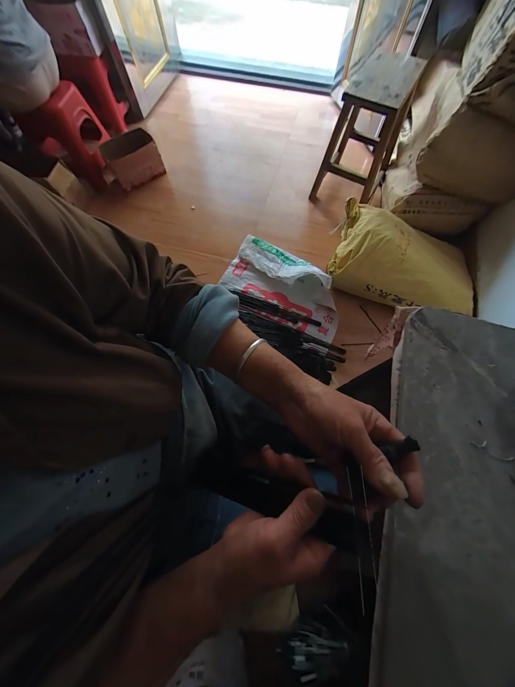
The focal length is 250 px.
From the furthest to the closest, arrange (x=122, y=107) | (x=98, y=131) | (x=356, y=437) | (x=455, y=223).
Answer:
1. (x=122, y=107)
2. (x=98, y=131)
3. (x=455, y=223)
4. (x=356, y=437)

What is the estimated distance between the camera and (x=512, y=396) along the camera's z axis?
1.017 ft

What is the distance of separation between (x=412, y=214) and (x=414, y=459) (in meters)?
1.470

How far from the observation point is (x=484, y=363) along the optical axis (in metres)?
0.322

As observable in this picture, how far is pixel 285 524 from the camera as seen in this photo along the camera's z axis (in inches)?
8.18

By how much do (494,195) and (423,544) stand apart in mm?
1563

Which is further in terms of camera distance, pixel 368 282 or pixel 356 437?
pixel 368 282

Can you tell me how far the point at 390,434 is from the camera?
0.228 m

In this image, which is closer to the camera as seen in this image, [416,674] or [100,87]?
[416,674]

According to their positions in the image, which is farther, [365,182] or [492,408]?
[365,182]

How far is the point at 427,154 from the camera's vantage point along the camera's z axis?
3.412ft

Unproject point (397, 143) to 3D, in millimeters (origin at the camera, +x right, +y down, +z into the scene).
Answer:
(824, -1180, 1446)

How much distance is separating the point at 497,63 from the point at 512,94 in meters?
0.114

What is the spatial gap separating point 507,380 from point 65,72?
2832 mm

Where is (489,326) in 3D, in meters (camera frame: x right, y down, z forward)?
(0.322, -0.024, 0.340)

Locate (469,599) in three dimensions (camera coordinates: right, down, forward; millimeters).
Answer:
(206, 249, 238)

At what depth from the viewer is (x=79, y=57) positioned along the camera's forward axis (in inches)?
60.79

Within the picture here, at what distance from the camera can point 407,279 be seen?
1.088 metres

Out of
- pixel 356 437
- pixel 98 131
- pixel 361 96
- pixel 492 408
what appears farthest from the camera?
pixel 98 131

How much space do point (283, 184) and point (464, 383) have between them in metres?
1.644

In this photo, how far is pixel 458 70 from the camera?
1.109 m

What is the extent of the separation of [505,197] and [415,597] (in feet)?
5.294

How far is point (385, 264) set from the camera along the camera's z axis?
3.543 feet
